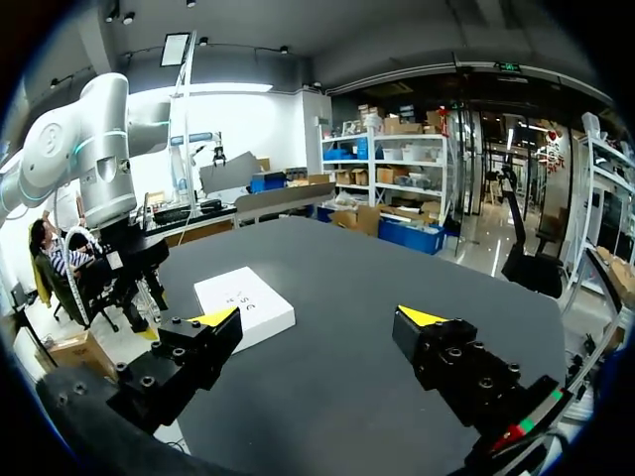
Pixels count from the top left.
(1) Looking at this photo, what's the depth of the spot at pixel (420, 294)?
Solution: 1.3 ft
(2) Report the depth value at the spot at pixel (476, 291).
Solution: 1.2 ft
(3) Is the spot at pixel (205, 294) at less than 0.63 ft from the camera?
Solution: no
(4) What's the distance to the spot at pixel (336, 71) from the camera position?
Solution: 9.3 ft
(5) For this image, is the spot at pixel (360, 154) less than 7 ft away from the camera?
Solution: no
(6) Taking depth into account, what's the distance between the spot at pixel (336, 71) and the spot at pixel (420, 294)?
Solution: 12.8 ft
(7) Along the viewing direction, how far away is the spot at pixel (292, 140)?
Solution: 12.5 ft
